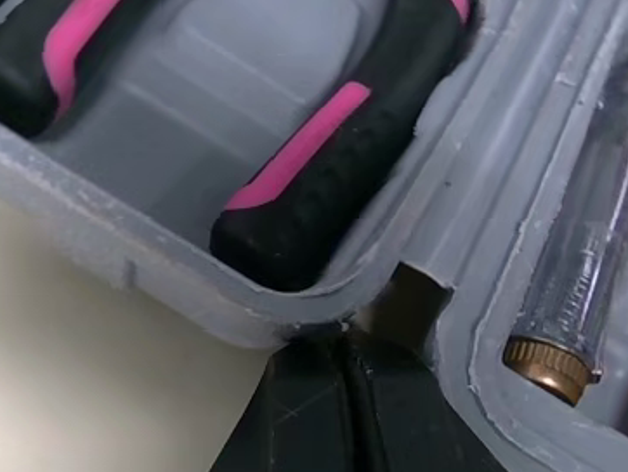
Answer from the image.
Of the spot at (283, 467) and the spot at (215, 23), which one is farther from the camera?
The spot at (215, 23) is the more distant one.
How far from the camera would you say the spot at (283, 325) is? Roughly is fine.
I'd estimate 83 mm.
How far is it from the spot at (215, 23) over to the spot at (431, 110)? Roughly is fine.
roughly 40 mm
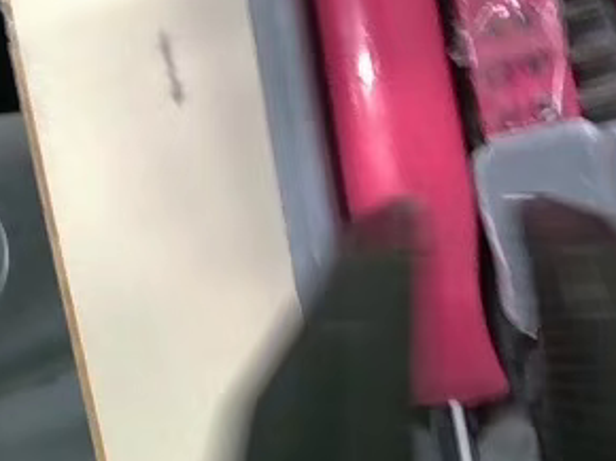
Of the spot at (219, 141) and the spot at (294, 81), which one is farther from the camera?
The spot at (219, 141) is the more distant one.
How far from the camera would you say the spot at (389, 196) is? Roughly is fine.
I'd estimate 132 mm.
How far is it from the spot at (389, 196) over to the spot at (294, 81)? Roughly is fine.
roughly 27 mm
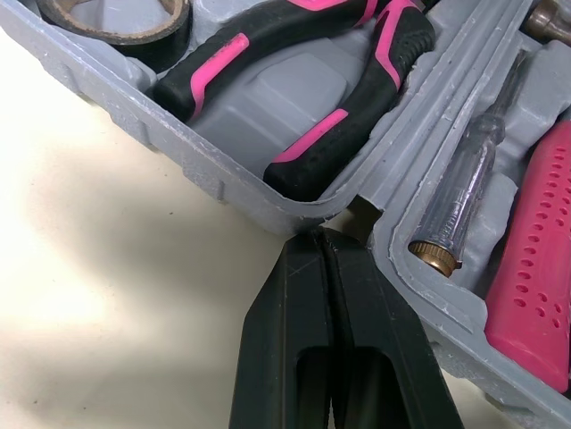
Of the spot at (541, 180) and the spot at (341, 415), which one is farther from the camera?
The spot at (541, 180) is the more distant one.
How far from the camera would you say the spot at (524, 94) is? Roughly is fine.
I'd estimate 127 mm.
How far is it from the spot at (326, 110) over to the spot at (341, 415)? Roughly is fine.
roughly 84 mm
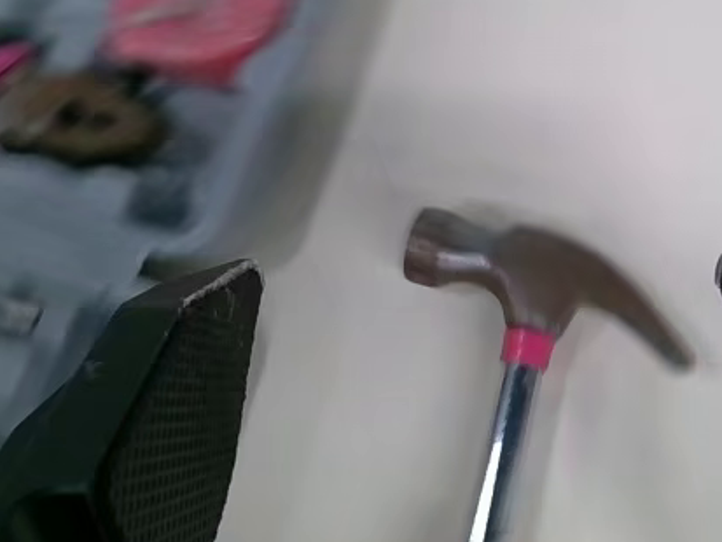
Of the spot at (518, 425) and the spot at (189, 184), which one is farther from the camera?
The spot at (189, 184) is the more distant one.
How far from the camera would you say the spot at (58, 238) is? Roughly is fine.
I'd estimate 198 mm.
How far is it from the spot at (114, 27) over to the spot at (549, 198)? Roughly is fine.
roughly 142 mm
